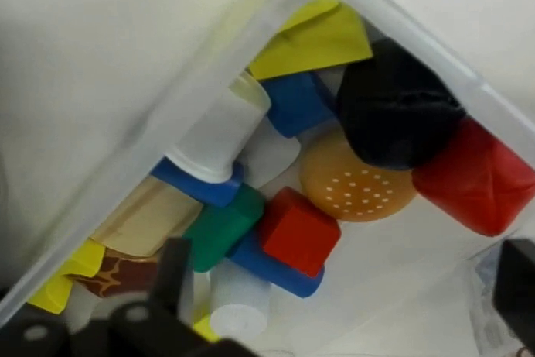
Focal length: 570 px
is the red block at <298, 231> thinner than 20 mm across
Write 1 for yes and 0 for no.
0

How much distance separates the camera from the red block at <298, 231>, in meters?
0.335 m.

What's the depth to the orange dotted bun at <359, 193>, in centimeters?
Approximately 31.6 cm.

